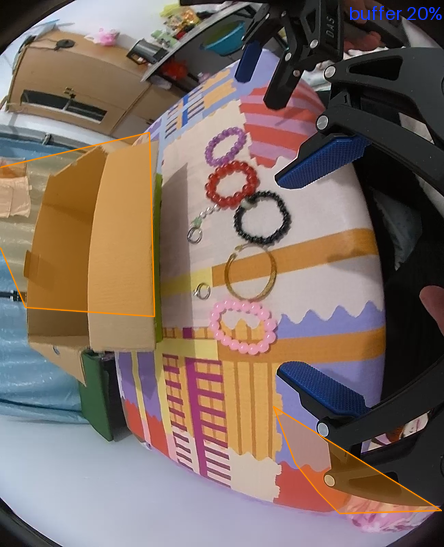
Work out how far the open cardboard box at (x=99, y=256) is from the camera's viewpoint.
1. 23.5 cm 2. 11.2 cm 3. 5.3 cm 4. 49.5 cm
1. 23.5 cm

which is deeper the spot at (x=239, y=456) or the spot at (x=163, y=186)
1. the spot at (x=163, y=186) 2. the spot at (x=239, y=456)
1. the spot at (x=163, y=186)

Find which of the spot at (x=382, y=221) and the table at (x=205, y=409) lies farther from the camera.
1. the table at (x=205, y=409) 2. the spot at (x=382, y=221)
2. the spot at (x=382, y=221)

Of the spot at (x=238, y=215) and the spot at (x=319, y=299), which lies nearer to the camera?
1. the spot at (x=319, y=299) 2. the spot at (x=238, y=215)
1. the spot at (x=319, y=299)

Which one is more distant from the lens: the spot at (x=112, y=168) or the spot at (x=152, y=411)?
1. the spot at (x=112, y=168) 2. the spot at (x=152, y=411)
2. the spot at (x=152, y=411)

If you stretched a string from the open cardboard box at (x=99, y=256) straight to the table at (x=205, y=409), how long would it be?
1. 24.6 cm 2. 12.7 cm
1. 24.6 cm

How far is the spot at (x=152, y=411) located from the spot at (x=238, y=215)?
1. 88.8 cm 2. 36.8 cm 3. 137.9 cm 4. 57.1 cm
2. 36.8 cm

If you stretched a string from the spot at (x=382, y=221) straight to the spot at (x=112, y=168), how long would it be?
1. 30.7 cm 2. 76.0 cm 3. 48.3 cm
3. 48.3 cm

